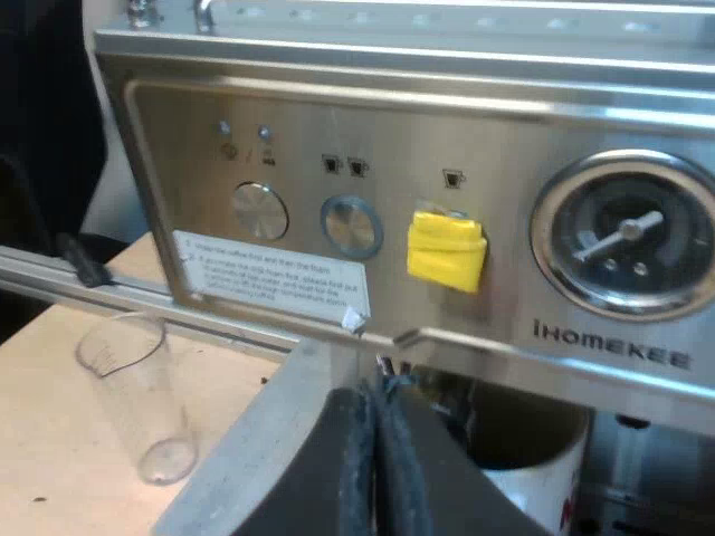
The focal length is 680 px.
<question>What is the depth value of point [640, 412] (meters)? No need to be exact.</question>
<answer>The camera is 0.19 m from point [640, 412].</answer>
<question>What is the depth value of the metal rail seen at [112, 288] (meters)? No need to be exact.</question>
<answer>The camera is 0.65 m from the metal rail seen at [112, 288].</answer>
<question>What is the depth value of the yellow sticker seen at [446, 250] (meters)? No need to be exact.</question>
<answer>The camera is 0.18 m from the yellow sticker seen at [446, 250].</answer>
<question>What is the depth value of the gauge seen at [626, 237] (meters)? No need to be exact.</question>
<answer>The camera is 0.17 m from the gauge seen at [626, 237].</answer>
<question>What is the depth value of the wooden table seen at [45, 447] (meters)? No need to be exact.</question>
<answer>The camera is 0.51 m from the wooden table seen at [45, 447].</answer>
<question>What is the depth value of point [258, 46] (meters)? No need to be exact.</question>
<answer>The camera is 0.19 m from point [258, 46].</answer>
